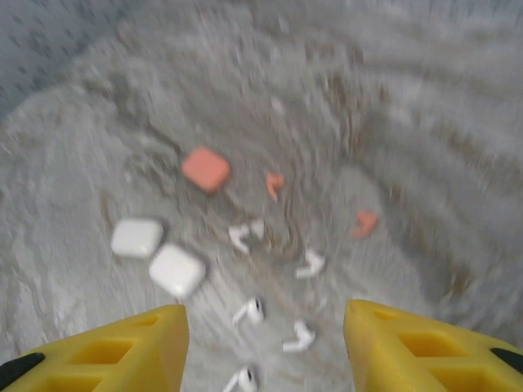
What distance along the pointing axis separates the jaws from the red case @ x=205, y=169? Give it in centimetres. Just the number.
29.2
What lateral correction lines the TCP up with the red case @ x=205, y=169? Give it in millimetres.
left: 68
